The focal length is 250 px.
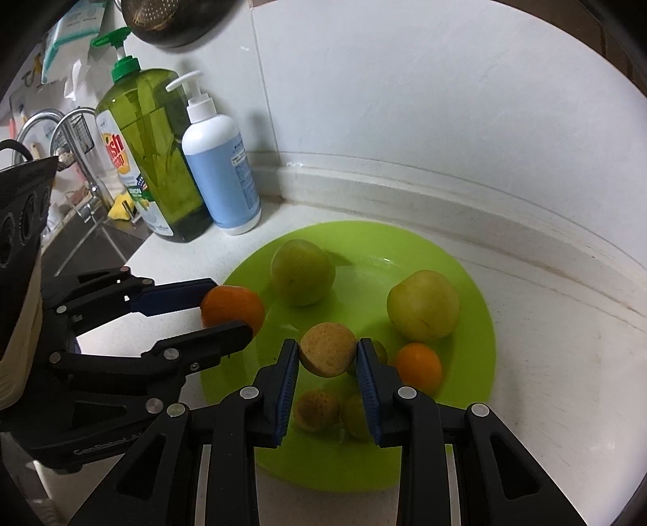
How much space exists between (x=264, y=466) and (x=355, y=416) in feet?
0.213

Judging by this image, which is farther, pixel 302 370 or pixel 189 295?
pixel 302 370

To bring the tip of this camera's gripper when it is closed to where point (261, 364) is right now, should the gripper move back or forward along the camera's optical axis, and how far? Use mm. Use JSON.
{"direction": "forward", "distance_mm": 43}

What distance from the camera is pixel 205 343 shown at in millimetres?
109

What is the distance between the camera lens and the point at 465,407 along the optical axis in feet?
0.414

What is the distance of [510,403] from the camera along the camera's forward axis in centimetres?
13.4

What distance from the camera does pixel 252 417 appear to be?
70mm

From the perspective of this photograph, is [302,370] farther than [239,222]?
No

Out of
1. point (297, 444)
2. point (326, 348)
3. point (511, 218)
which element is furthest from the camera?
point (511, 218)

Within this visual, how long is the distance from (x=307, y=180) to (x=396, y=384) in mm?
245

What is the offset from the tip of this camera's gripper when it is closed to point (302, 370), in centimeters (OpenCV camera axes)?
(-1.9, 2.9, 3.9)

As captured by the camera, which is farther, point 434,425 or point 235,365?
point 235,365

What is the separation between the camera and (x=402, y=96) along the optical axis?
169 mm

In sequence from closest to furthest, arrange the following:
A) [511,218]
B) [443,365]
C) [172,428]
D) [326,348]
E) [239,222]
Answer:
[172,428]
[326,348]
[443,365]
[511,218]
[239,222]

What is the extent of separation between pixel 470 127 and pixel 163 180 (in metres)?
0.305

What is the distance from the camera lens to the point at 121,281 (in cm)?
11.7

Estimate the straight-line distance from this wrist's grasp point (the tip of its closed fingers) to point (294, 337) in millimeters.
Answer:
63

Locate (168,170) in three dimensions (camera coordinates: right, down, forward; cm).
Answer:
(-16.9, -11.5, 20.9)

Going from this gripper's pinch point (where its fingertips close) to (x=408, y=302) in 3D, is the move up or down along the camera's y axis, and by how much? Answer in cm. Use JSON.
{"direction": "up", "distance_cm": 2.1}

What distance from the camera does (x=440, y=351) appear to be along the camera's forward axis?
0.526 feet

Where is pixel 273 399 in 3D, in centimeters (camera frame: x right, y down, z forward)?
(-1.8, 4.2, 7.7)

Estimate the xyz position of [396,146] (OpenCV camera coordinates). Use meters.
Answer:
(0.068, -0.127, 0.211)

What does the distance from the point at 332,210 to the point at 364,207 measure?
4.1 centimetres

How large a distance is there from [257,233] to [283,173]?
0.078 metres

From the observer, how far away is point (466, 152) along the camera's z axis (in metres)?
0.183

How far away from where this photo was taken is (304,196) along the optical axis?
291mm

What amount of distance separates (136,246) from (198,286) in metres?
0.345
